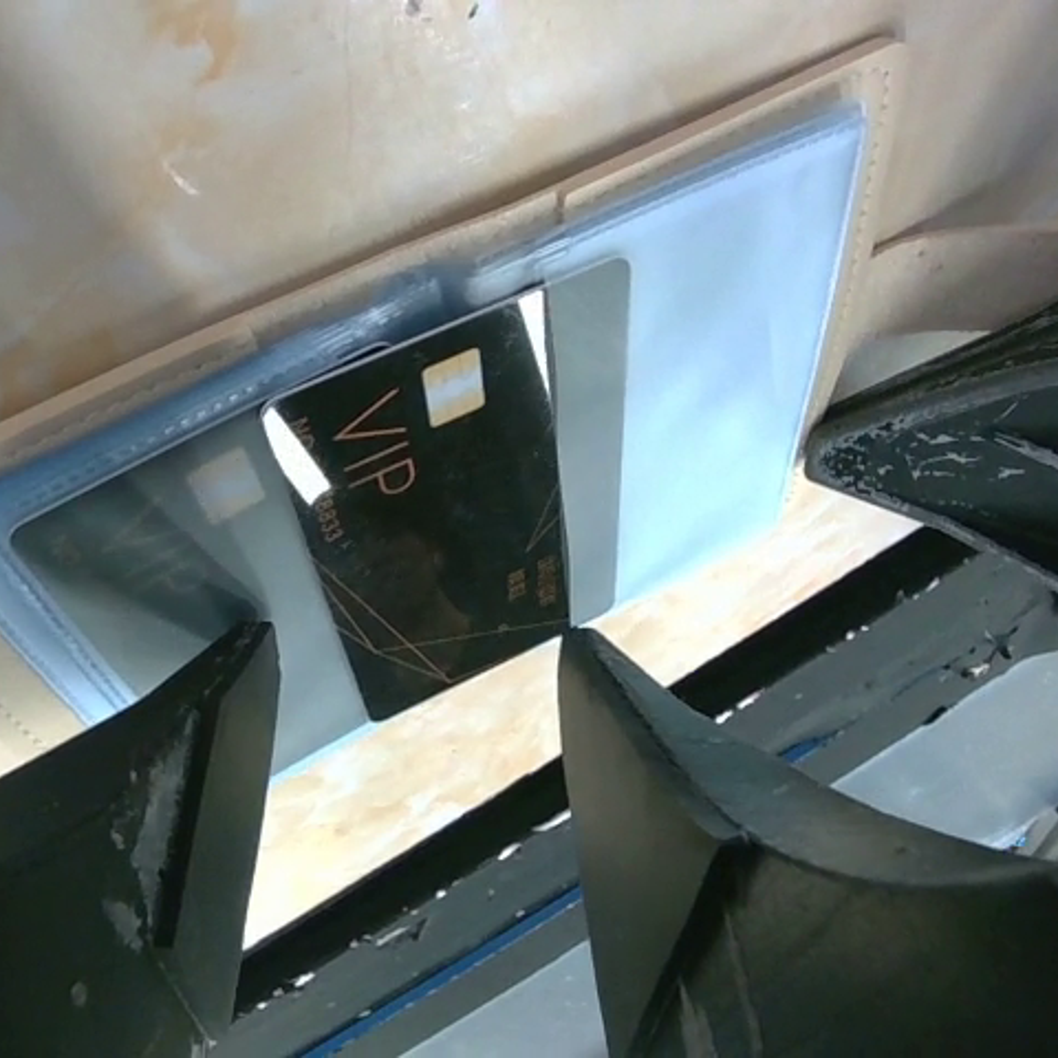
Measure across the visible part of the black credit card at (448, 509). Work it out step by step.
True size ≈ 4.2 cm
Edges: (317, 559), (556, 468)
Size in pixels = √((556 - 317)² + (559 - 468)²) = 256 px
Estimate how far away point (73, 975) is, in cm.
6.4
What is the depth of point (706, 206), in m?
0.132
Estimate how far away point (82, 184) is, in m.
0.100
